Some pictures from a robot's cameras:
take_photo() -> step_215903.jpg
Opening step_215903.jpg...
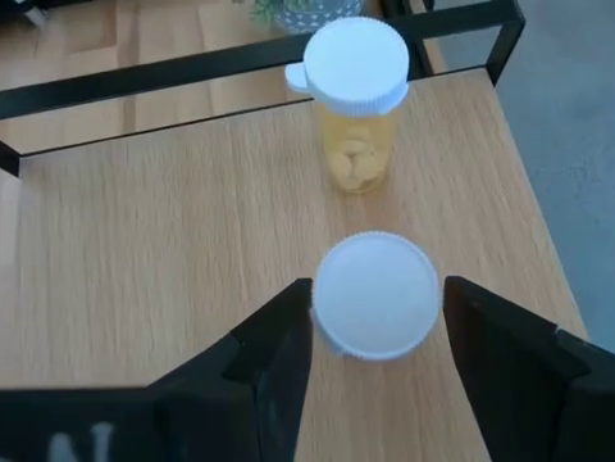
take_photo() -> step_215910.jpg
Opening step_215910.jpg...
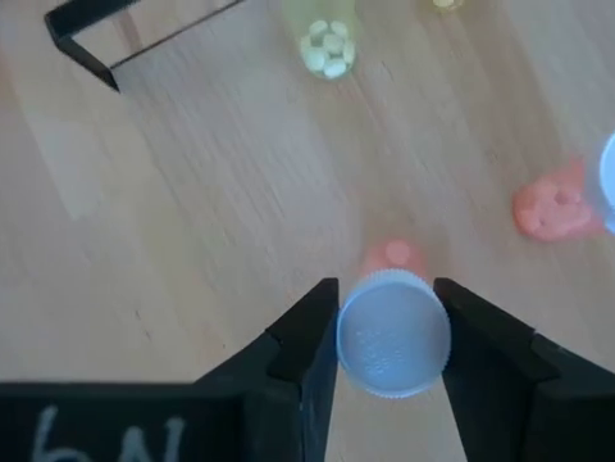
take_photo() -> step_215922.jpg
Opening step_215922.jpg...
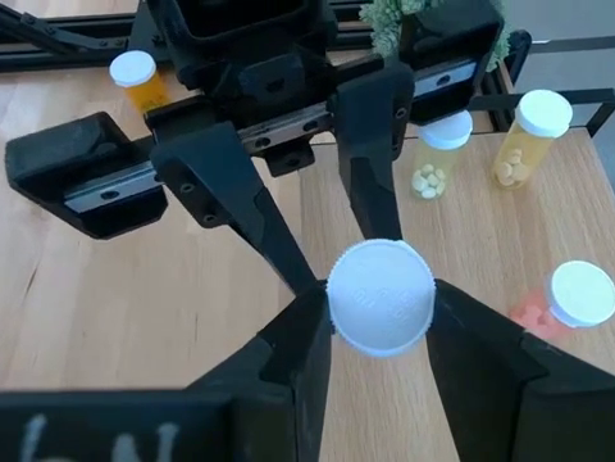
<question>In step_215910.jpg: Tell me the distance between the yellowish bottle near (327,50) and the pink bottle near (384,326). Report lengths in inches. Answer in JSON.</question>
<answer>{"estimate_in": 4.4}</answer>
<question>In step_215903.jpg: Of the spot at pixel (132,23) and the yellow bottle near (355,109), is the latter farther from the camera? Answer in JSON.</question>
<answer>{"estimate": false}</answer>
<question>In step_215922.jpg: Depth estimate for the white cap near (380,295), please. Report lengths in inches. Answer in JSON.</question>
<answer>{"estimate_in": 3.4}</answer>
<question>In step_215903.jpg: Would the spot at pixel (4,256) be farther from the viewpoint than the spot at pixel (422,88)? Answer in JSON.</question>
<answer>{"estimate": true}</answer>
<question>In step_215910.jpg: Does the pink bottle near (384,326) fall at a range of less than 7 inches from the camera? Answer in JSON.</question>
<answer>{"estimate": true}</answer>
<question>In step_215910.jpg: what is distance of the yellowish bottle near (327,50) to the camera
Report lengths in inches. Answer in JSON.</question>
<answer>{"estimate_in": 6.0}</answer>
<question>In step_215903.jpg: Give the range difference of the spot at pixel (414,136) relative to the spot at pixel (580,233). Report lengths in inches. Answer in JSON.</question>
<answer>{"estimate_in": -35.4}</answer>
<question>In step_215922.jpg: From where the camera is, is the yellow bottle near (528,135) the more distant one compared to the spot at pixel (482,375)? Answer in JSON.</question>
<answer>{"estimate": true}</answer>
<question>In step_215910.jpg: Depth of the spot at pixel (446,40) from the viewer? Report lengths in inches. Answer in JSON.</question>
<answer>{"estimate_in": 6.0}</answer>
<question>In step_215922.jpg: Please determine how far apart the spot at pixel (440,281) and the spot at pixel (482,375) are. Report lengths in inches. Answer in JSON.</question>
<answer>{"estimate_in": 1.2}</answer>
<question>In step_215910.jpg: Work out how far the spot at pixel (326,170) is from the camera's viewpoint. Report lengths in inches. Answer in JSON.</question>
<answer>{"estimate_in": 6.1}</answer>
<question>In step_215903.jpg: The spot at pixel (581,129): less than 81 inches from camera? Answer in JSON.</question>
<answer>{"estimate": true}</answer>
